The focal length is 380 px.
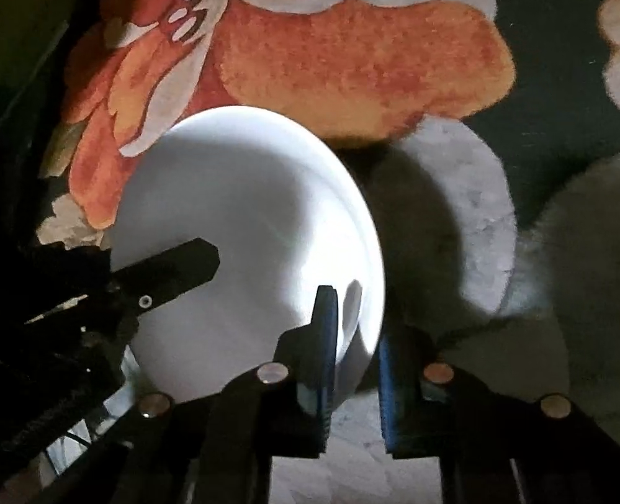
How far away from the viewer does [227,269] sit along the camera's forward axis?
0.514 ft

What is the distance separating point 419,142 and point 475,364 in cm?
8.9

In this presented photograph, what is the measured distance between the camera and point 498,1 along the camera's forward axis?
4.95 inches

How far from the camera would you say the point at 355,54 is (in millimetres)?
157

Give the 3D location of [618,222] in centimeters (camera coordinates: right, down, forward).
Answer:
(11.0, -0.7, 10.5)

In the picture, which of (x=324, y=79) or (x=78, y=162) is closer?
(x=324, y=79)

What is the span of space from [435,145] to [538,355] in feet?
0.296

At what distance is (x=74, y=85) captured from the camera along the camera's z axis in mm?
292

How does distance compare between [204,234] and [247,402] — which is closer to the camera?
[247,402]

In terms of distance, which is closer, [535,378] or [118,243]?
[535,378]

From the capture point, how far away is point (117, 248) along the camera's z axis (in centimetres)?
14.2

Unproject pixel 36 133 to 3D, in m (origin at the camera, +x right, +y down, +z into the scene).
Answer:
(-0.305, -0.118, 0.327)

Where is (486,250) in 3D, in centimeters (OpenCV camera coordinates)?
(6.4, 0.0, 12.9)

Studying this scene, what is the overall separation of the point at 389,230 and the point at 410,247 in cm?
1.1

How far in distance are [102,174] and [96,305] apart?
0.168 m

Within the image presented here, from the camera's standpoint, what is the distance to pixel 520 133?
0.123 m

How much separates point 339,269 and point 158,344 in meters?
0.080

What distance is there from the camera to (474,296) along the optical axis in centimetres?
13.1

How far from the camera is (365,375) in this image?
0.148m

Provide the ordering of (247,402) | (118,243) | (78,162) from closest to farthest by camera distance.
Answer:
(247,402), (118,243), (78,162)

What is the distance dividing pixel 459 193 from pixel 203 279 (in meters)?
0.106

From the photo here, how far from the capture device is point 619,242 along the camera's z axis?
4.11 inches

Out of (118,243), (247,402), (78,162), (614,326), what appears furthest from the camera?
(78,162)
